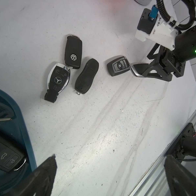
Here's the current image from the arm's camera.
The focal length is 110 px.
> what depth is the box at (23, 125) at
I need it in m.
0.136
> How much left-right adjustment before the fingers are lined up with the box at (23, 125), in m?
left by 0.105
